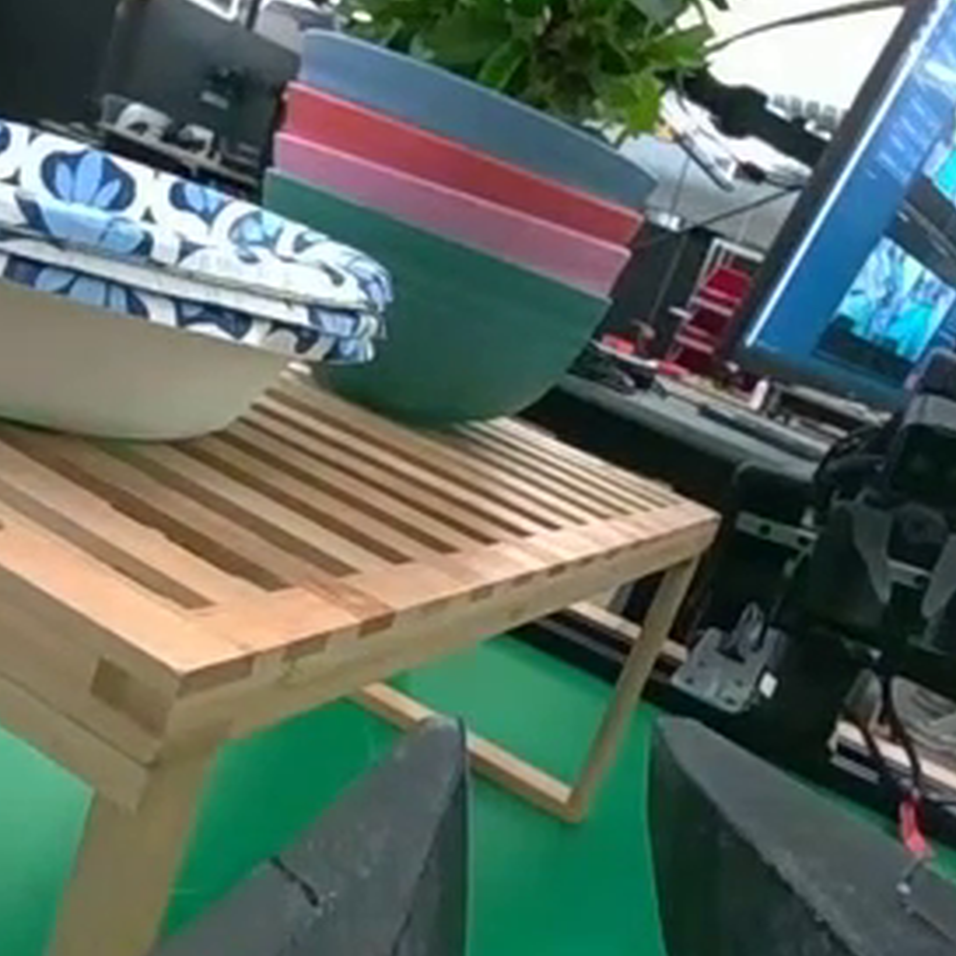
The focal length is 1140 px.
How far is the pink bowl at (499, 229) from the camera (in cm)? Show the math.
True size ≈ 13.3 cm
Edges: (274, 156), (619, 274)
Size in pixels = √((619 - 274)² + (274 - 156)²) = 365 px
Depth = focal length · true size / size in pixels = 1140 · 13.3 / 365 = 41.5 cm
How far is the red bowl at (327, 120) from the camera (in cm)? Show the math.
True size ≈ 13.2 cm
Edges: (289, 106), (630, 234)
Size in pixels = √((630 - 289)² + (234 - 106)²) = 364 px
Depth = focal length · true size / size in pixels = 1140 · 13.2 / 364 = 41.3 cm
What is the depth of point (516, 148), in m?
0.382
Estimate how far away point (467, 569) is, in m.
0.284
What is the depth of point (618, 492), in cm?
47.8
